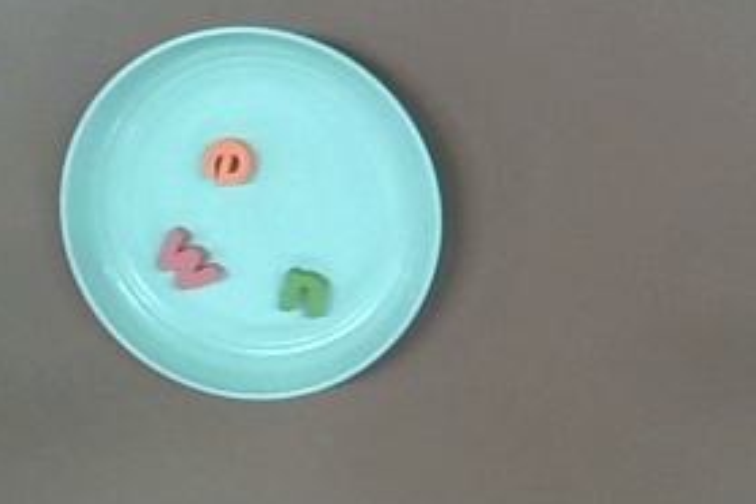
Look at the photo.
distance from camera to the blue plate in inches?
Answer: 22.1
Measure the width of the blue plate from the image. Measure in inches.
Answer: 7.8
